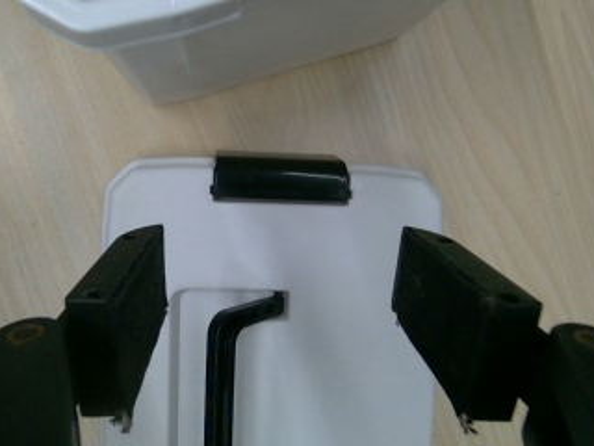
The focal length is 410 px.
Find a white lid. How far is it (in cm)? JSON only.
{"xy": [103, 23], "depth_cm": 9.1}
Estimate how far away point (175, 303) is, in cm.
20.2
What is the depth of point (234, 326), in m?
0.177
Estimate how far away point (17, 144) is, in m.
0.217
